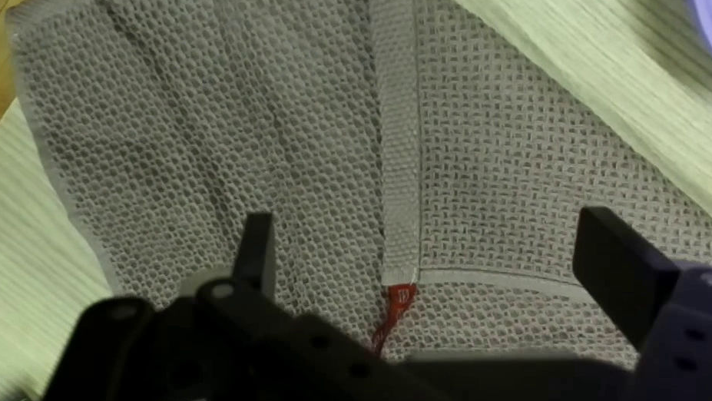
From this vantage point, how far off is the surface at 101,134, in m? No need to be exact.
Roughly 0.26 meters

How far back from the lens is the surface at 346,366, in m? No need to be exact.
Roughly 0.09 meters

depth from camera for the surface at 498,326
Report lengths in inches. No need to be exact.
Roughly 11 inches

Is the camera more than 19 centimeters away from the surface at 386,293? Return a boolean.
True

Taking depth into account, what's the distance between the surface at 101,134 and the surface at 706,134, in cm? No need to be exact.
Roughly 27 centimeters

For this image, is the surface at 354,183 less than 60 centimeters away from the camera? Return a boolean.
True

